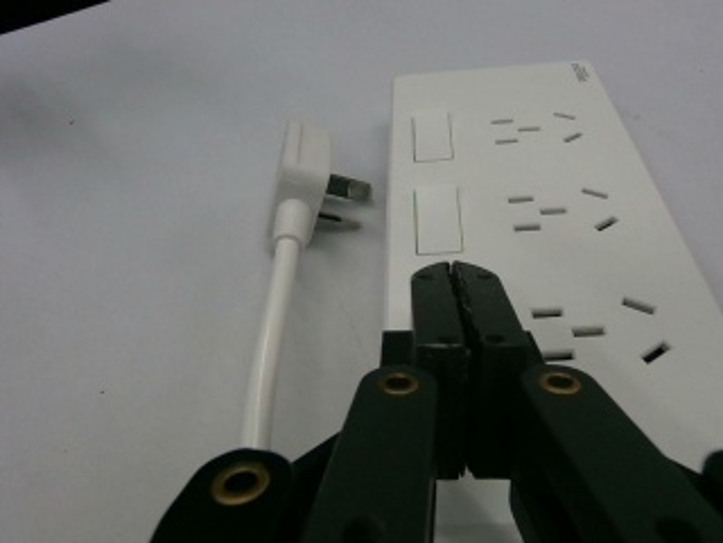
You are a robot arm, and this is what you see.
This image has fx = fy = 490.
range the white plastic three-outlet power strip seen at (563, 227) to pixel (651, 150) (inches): 3.4
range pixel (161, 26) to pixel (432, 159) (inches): 10.8
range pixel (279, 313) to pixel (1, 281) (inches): 5.2
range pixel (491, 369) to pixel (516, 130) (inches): 5.0
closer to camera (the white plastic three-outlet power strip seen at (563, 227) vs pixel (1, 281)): white plastic three-outlet power strip seen at (563, 227)
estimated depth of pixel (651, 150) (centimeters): 19.1
